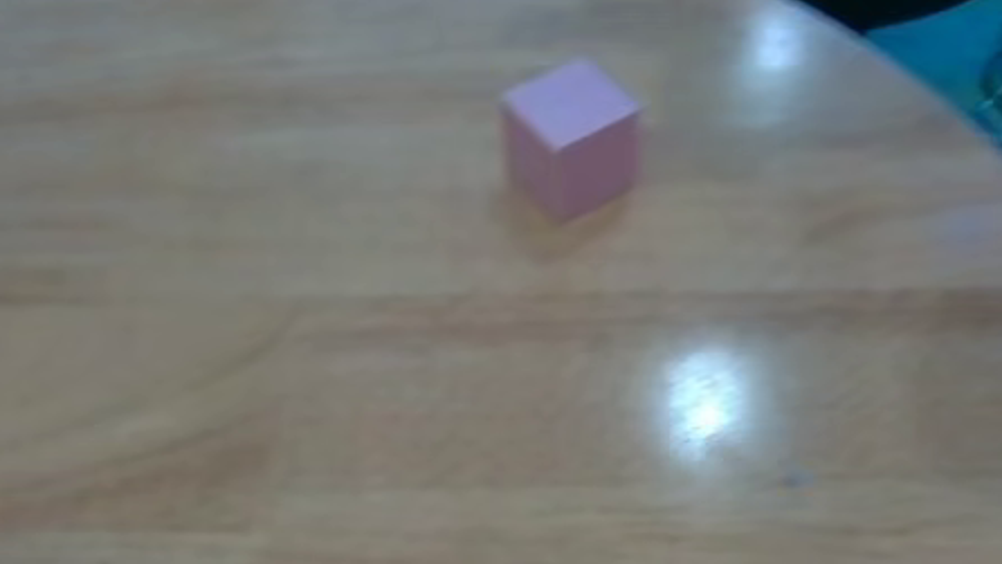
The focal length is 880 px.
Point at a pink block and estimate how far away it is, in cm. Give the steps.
Location: (574, 124)
Opposite edges: (543, 74), (602, 203)
Apparent size = √((602 − 543)² + (203 − 74)²) = 142 px
Actual size ≈ 4.2 cm
Depth = focal length × actual size ÷ apparent size = 880 × 4.2 ÷ 142 = 26.0 cm
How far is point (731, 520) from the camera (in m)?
0.217
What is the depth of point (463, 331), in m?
0.253
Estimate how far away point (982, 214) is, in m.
0.265
